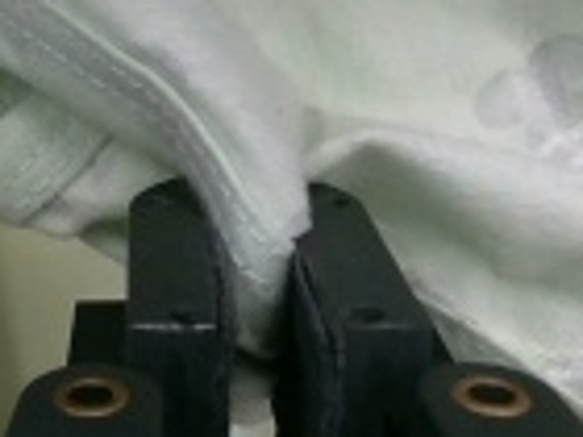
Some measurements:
**Question:** How far apart are the surface at (x=106, y=343) and the garment @ (x=530, y=52) in real space, point to point in inches? Answer in JSON.
**Answer:** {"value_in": 2.1}

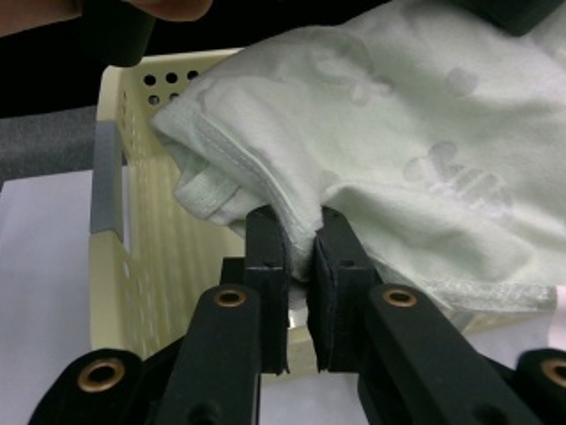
**Question:** How far apart are the surface at (x=107, y=386) and the surface at (x=460, y=48) in real space, point to point in inches? Answer in JSON.
**Answer:** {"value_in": 4.0}

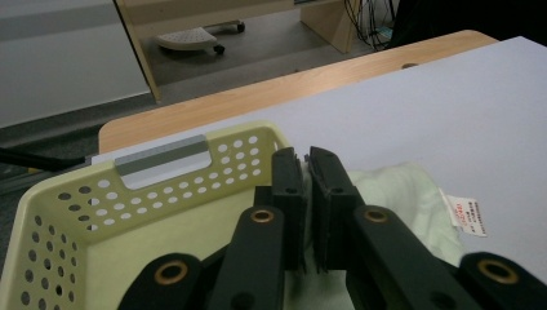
**Question:** How far apart are the surface at (x=83, y=251) and the surface at (x=53, y=35) in real space, point to point in inches? Answer in JSON.
**Answer:** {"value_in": 45.8}

